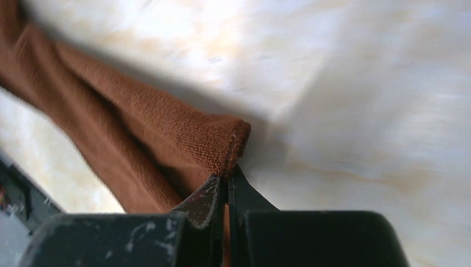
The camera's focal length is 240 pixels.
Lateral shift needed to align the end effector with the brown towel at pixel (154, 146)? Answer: left by 5.4 centimetres
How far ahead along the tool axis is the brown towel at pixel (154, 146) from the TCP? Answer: 2.5 centimetres
